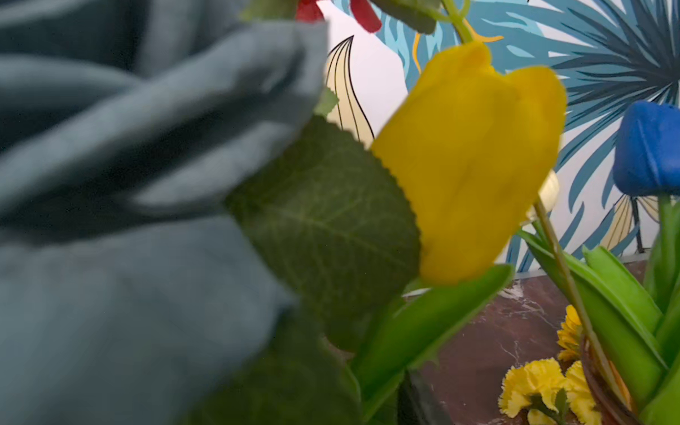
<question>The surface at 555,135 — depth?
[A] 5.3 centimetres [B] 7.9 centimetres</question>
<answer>B</answer>
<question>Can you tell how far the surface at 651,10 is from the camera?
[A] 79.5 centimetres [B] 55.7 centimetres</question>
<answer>B</answer>
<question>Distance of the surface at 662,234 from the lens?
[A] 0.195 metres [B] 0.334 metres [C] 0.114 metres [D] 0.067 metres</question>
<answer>A</answer>
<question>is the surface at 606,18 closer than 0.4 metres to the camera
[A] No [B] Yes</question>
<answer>A</answer>
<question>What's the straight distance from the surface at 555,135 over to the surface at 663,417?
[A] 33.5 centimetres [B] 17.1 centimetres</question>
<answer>B</answer>
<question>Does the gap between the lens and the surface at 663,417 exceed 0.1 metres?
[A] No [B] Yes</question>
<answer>B</answer>
